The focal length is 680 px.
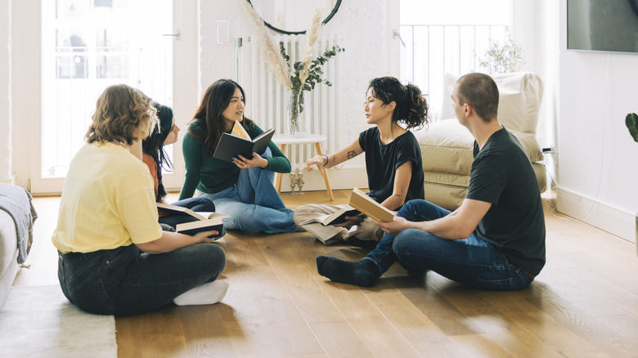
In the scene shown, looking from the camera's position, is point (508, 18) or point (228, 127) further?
point (508, 18)

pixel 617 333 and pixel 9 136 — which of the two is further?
pixel 9 136

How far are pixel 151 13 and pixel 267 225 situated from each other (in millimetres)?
2202

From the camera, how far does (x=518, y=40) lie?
17.7ft

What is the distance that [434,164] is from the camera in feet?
14.5

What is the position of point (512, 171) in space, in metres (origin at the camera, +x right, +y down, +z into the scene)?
(0.75, -0.03, 2.63)

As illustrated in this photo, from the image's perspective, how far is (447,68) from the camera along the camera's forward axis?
5.52 m

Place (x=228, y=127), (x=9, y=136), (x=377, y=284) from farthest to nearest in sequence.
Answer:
(x=9, y=136) > (x=228, y=127) > (x=377, y=284)

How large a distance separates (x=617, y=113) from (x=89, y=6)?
3637 millimetres

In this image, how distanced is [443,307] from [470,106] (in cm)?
80

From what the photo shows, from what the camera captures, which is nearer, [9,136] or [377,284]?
[377,284]

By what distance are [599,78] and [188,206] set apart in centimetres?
246

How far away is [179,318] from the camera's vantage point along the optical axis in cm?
249

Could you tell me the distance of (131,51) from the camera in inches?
200

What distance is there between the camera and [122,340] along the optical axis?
228 centimetres

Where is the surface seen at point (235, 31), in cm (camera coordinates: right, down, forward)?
(-61, -109, 502)

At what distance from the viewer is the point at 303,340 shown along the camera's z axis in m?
2.31

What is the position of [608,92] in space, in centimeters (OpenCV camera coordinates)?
(165, -49, 386)

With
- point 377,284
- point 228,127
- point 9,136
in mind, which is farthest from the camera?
point 9,136

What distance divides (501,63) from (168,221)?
118 inches

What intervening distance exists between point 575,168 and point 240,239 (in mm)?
2151

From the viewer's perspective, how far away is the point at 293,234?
3.85 metres

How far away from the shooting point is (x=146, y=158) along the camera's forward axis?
3199mm
